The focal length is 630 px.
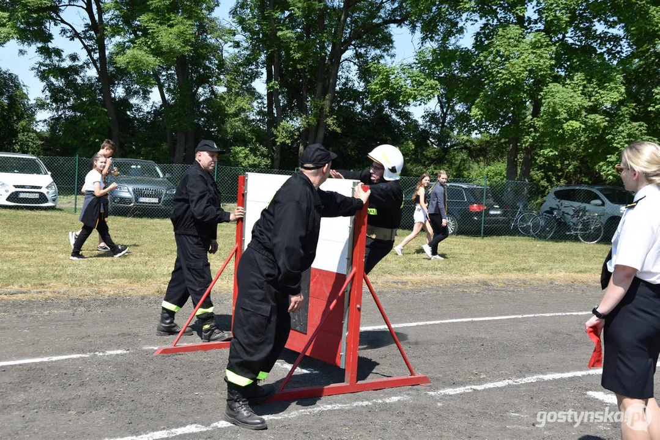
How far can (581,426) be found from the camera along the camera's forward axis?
4.59 meters

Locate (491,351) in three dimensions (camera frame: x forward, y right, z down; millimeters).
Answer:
(6531, 1682, 1373)

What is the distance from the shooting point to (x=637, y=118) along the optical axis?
69.8 feet

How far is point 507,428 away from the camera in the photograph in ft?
14.7

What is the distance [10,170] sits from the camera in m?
19.5

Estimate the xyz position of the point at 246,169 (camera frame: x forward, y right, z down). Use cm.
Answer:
(2538, -339, -204)

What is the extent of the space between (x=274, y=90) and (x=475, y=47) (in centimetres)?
1078

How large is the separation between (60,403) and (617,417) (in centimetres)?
414

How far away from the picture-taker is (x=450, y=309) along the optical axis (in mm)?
8578

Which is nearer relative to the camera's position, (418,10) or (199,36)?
(418,10)

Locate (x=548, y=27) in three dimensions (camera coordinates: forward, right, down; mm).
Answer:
(21312, 7441, -6537)

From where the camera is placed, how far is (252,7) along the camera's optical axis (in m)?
29.1

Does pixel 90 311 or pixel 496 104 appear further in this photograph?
pixel 496 104

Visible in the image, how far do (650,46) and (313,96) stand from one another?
14997mm

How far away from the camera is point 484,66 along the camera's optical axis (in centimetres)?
2125

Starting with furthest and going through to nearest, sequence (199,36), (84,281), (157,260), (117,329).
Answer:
(199,36)
(157,260)
(84,281)
(117,329)

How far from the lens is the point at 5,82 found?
34.0 m

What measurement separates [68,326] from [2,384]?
180cm

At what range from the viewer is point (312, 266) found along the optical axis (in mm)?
5512

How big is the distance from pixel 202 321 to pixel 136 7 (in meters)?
23.2

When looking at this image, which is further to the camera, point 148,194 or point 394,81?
point 394,81

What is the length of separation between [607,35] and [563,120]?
4.49m

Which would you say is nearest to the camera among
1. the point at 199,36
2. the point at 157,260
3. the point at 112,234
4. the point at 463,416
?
the point at 463,416
